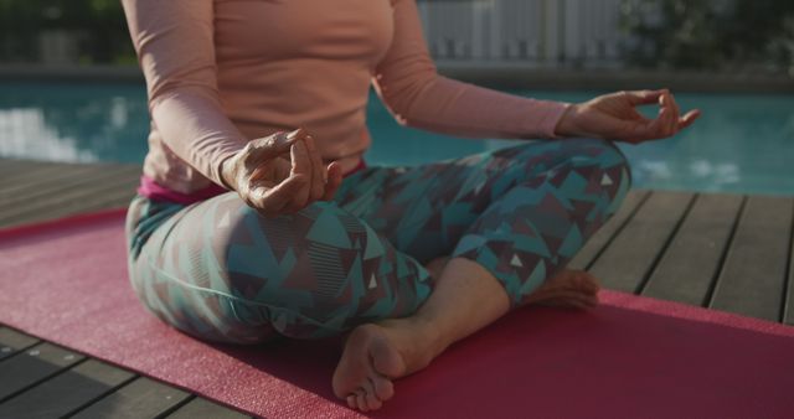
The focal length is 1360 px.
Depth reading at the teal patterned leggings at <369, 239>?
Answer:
1.73 m
